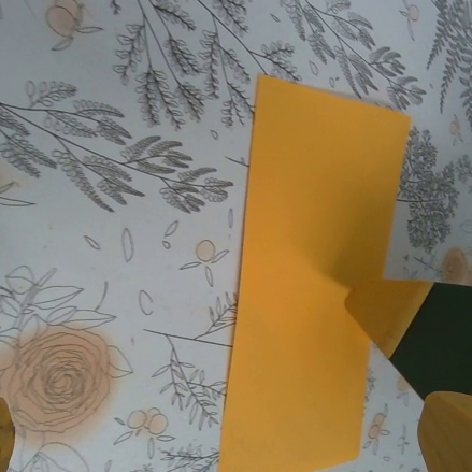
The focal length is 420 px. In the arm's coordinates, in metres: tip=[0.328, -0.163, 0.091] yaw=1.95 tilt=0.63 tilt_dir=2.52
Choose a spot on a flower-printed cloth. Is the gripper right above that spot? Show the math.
Flower-printed cloth: at (58, 142)
Spot straight below the gripper: (104, 328)
Error right in the image ~ -0.013 m
Error up in the image ~ 0.070 m
Image right, in the arm's axes = (cos(yaw), sin(yaw)) = (cos(1.95), sin(1.95)) = (-0.370, 0.929)
Image up, in the arm's axes = (-sin(yaw), cos(yaw)) = (-0.929, -0.370)
Move = error right * image right + error up * image up = -0.013 * (-0.370, 0.929) + 0.070 * (-0.929, -0.370) = (-0.060, -0.038) m
Goal = tip + move = (0.328, -0.163) + (-0.060, -0.038) = (0.268, -0.201) m
Length of the move = sqrt((-0.060)**2 + (-0.038)**2) = 0.071 m
Lined up (within 0.02 m)? 0.071 >= 0.02, so no
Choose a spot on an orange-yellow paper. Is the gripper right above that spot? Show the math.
Orange-yellow paper: at (326, 151)
Spot straight below the gripper: (104, 328)
Error right in the image ~ 0.116 m
Error up in the image ~ 0.071 m
Image right, in the arm's axes = (cos(yaw), sin(yaw)) = (cos(1.95), sin(1.95)) = (-0.370, 0.929)
Image up, in the arm's axes = (-sin(yaw), cos(yaw)) = (-0.929, -0.370)
Move = error right * image right + error up * image up = 0.116 * (-0.370, 0.929) + 0.071 * (-0.929, -0.370) = (-0.109, 0.081) m
Goal = tip + move = (0.328, -0.163) + (-0.109, 0.081) = (0.219, -0.082) m
Length of the move = sqrt((-0.109)**2 + 0.081**2) = 0.136 m
Lined up (within 0.02 m)? 0.136 >= 0.02, so no
